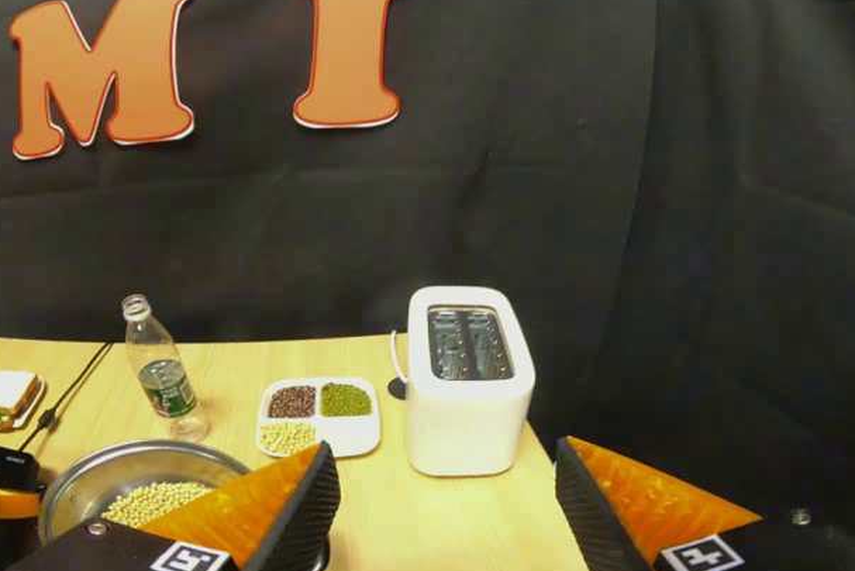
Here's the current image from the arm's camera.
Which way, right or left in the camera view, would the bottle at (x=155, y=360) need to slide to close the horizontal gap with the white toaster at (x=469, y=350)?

right

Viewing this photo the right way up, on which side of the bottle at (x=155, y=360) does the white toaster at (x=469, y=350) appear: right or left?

right

